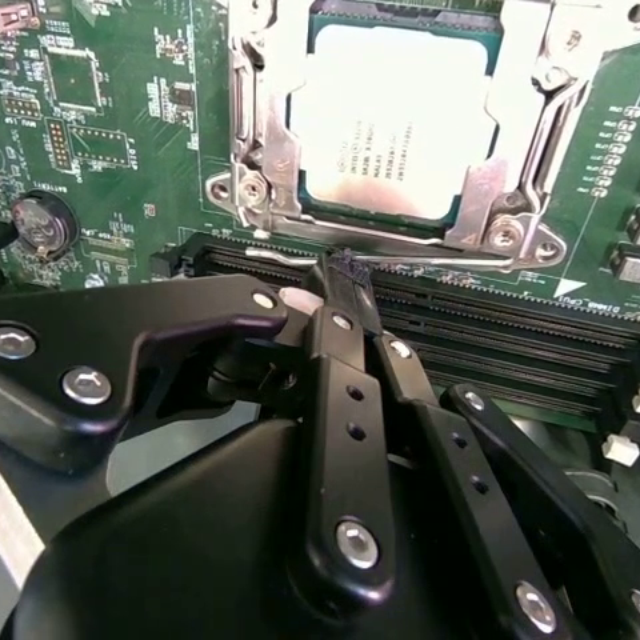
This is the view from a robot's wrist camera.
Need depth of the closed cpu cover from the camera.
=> around 121 mm
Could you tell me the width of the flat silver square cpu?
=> around 47 mm
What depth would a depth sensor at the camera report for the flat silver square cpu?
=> around 126 mm
